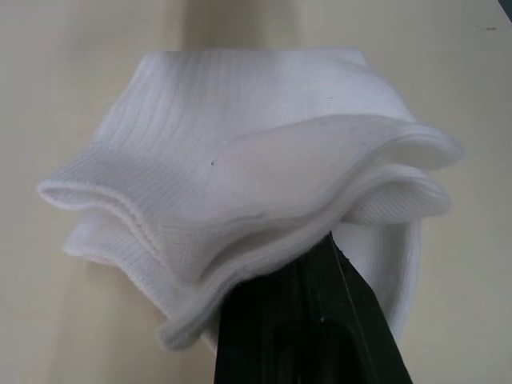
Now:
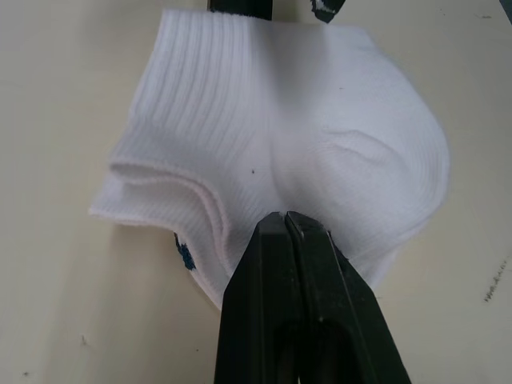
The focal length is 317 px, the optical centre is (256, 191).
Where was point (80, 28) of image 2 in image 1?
[67, 67]
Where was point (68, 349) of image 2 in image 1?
out of view
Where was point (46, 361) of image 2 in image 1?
out of view
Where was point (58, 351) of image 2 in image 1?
out of view
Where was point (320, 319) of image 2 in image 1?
on the gripper
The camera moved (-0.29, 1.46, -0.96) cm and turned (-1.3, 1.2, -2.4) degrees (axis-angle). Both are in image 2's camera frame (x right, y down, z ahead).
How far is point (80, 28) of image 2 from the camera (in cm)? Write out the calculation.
Same point in image 1: (67, 67)
Lens distortion: small
With the camera's turn undone = (67, 67) rotated by (1.3, -1.2, 2.4) degrees = (62, 49)
Disparity in y = 49 - 28 = 21 px
Pixels from centre = 49 - 191 = -142 px
Depth = (focal length × move down - pixels from centre × move ahead) / disparity = (317 × 1.46 - (-142) × (-0.96)) / 21 = (462.82 - 136.32) / 21 = 326.5 / 21 = 15.5 cm
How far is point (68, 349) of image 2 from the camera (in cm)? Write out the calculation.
Same point in image 1: out of view, so can't triangulate
Depth by eye ≈ 9.1 cm
